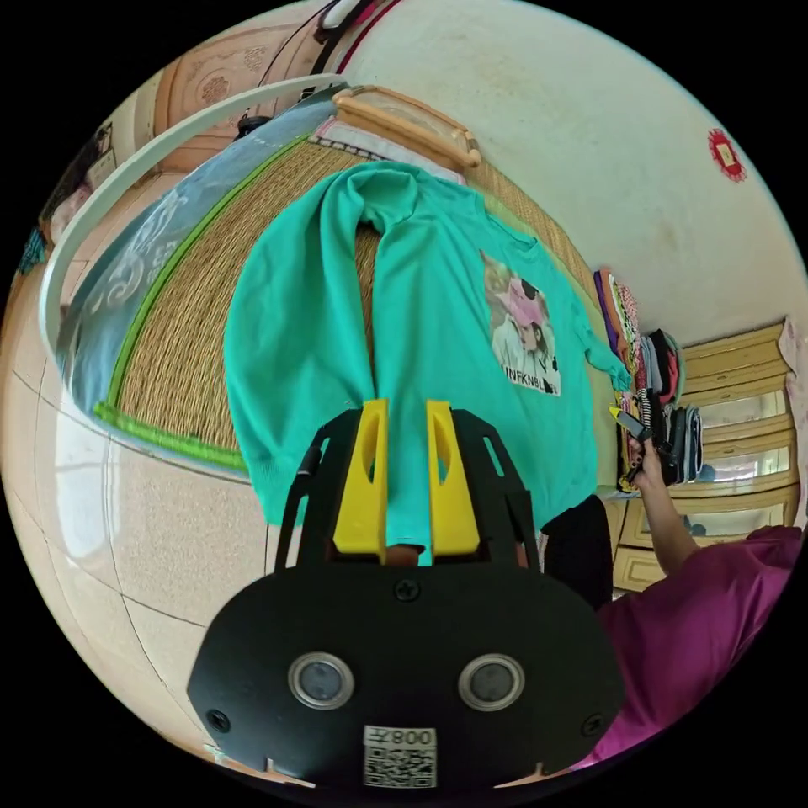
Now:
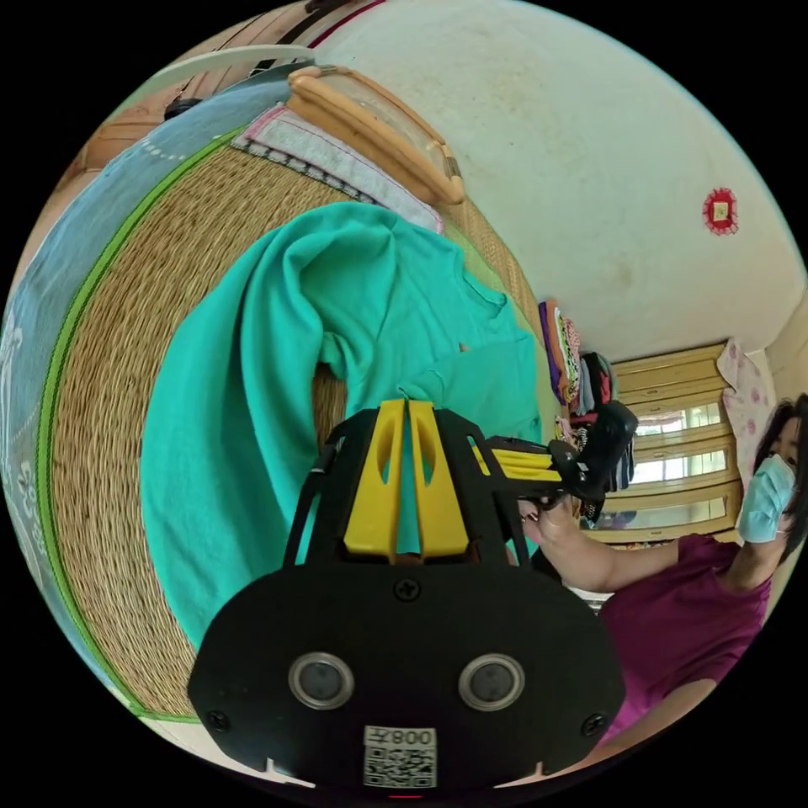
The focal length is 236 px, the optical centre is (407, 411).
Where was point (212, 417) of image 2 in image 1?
[307, 213]
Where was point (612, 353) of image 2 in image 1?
[680, 335]
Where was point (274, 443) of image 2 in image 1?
[333, 229]
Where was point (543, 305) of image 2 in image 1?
[597, 274]
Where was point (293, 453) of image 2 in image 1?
[341, 238]
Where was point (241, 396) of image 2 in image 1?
[321, 217]
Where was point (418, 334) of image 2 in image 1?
[438, 231]
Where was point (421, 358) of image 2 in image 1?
[440, 242]
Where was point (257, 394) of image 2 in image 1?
[329, 212]
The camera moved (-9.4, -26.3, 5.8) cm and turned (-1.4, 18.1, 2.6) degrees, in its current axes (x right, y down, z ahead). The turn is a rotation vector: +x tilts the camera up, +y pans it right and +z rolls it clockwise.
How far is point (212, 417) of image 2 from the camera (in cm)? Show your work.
Same point in image 1: (307, 213)
Lens distortion: too large to triangulate
Estimated depth: about 11.1 cm
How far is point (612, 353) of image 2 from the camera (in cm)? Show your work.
Same point in image 1: (680, 335)
Lens distortion: too large to triangulate
Estimated depth: about 181.3 cm
